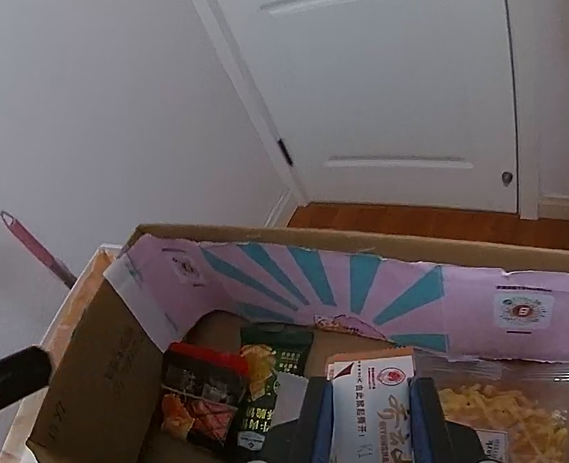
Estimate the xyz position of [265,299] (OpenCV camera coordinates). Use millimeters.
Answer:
(-13, 45, 279)

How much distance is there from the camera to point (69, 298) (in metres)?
0.41

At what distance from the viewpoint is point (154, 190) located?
1.08 metres

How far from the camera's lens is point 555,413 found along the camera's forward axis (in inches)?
6.73

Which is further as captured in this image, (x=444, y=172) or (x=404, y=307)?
(x=444, y=172)

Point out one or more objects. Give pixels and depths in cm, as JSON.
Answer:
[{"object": "box", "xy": [95, 367], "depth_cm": 25.5}]

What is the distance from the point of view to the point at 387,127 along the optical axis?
1177 mm

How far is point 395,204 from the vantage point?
141.8 centimetres

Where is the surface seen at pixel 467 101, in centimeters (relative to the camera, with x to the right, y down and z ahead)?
(45.9, -35.4, 98.4)

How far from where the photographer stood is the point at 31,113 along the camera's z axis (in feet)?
2.51

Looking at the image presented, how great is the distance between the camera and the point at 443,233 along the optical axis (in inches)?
49.34

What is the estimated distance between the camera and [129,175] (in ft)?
3.32

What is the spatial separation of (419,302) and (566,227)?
3.875 feet

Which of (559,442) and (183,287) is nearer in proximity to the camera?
(559,442)

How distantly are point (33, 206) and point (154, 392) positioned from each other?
70.3 centimetres

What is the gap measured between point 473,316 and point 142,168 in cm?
99.2

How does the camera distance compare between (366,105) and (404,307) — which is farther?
(366,105)

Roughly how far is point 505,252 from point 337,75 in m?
1.05
